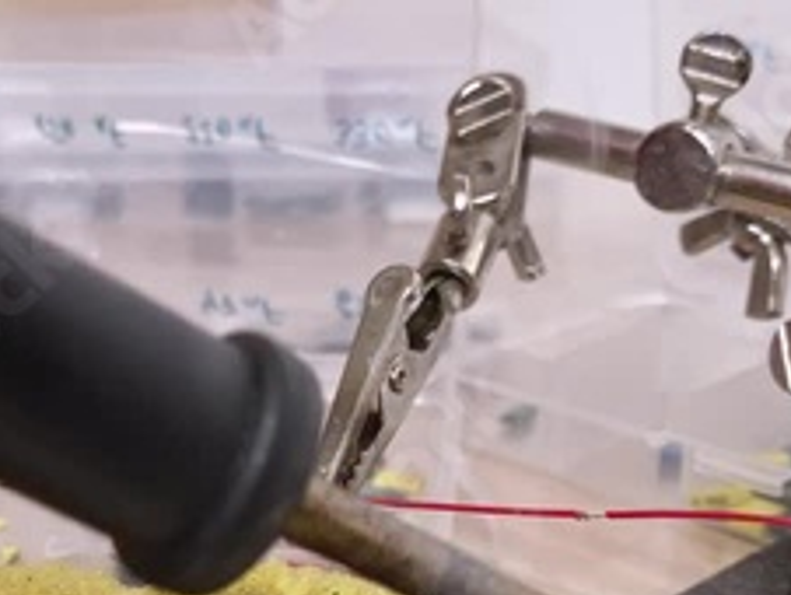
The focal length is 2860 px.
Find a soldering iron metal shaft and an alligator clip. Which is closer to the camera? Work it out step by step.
Soldering iron metal shaft: at (442, 579), depth ≈ 24.9 cm
Alligator clip: at (439, 278), depth ≈ 32.8 cm
Comparison: 24.9 < 32.8
Answer: soldering iron metal shaft
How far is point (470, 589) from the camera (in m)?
0.252
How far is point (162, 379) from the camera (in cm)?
22.3
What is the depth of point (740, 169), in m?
0.326
